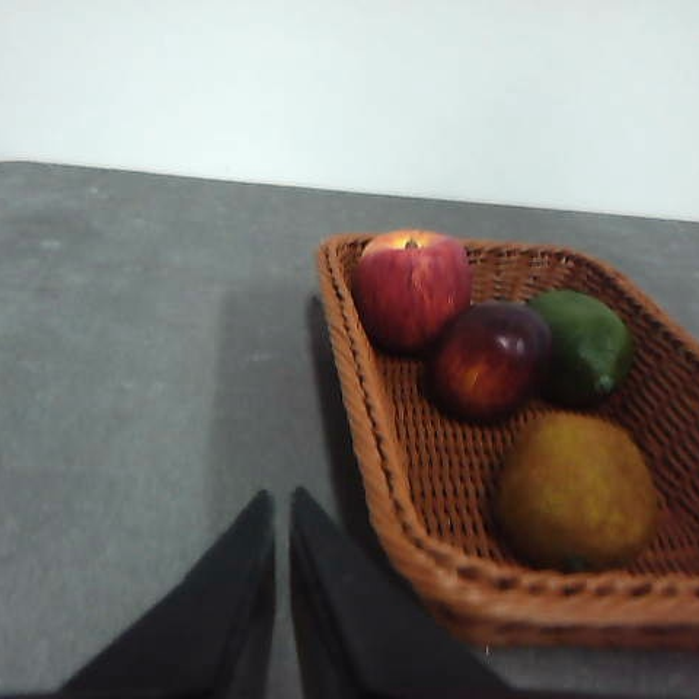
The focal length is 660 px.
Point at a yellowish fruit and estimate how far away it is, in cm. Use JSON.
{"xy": [577, 488], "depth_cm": 25.3}
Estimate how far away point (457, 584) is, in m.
0.20
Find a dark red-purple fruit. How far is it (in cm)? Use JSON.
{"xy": [490, 357], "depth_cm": 32.8}
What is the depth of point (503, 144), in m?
0.71
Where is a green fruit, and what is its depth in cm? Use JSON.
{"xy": [581, 342], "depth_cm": 35.1}
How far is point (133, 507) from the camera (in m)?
0.29
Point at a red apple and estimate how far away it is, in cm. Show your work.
Pixel: (411, 284)
Edge pixels: (411, 238), (411, 353)
Size in the image = 353 - 238 = 115 px
Real size ≈ 6.8 cm
Depth = focal length × real size / size in the image = 660 × 6.8 / 115 = 39.0 cm
